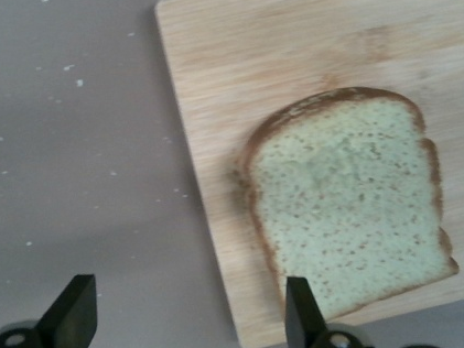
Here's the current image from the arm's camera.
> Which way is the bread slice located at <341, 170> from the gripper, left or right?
right
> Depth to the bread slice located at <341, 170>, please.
23.4 cm
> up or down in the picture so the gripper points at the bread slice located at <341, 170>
up
